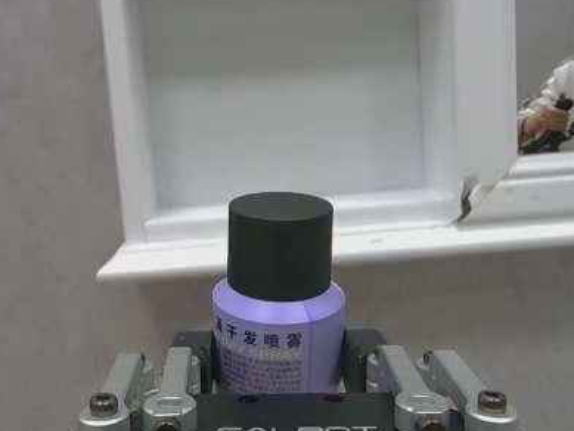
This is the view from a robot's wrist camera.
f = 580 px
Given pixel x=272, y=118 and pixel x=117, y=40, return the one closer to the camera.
Pixel x=117, y=40.
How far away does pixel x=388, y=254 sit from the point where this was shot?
18.5 in.
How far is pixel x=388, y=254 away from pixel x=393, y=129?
6.1 in.
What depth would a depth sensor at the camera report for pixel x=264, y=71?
21.9 in.
